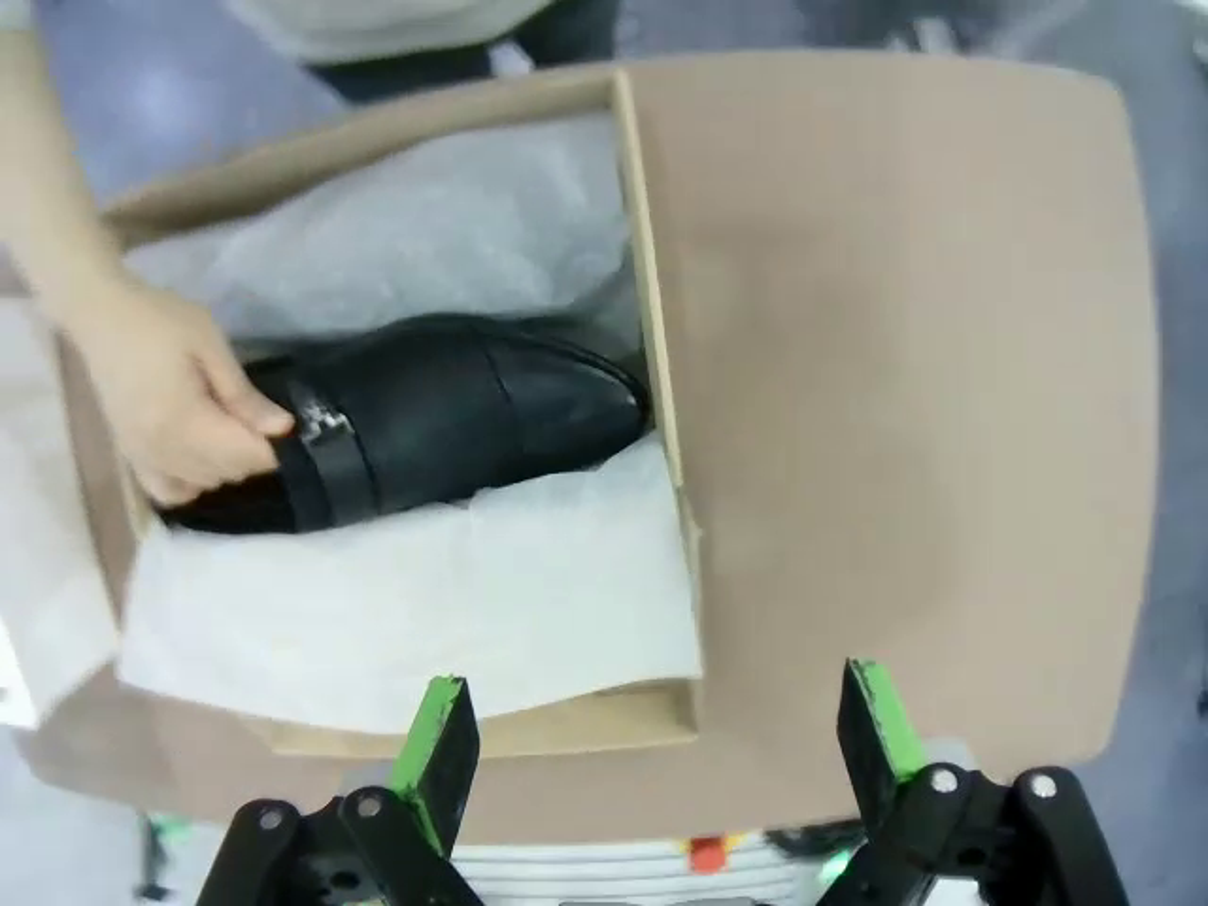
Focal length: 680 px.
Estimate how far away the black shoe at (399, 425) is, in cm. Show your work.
True span: about 9.4 cm
Opposite edges: (381, 329), (415, 509)
Span in the image = sqrt((415 - 381)^2 + (509 - 329)^2) = 183 px
Depth = focal length * true span / span in the image = 680 * 9.4 / 183 = 34.9 cm
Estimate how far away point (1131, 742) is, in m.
1.454
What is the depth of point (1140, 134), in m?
1.132
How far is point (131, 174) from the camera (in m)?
1.335
